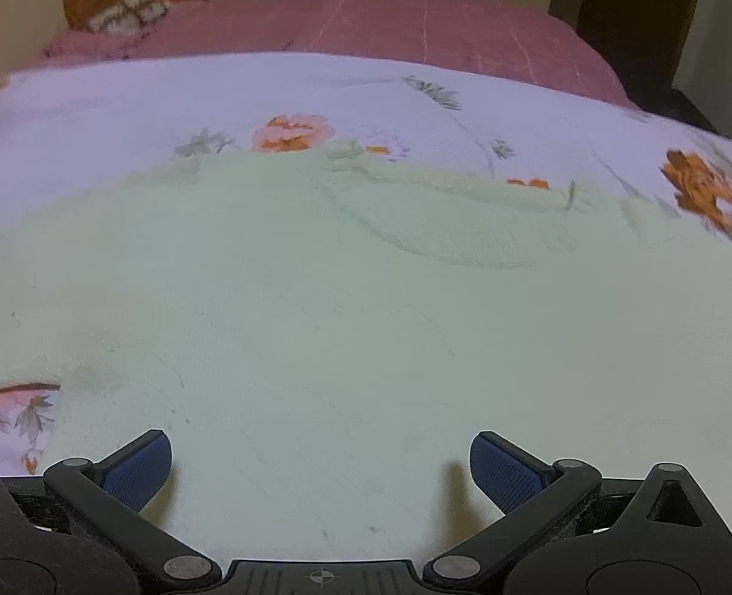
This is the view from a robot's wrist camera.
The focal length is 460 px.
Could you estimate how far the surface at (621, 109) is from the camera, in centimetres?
Looks like 39.7cm.

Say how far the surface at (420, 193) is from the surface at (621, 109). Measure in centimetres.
Roughly 30.2cm.

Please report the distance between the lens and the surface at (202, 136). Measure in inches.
Roughly 12.2in.

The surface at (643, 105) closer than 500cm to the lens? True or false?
True

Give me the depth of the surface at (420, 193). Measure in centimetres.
The camera is 26.8cm from the surface at (420, 193).

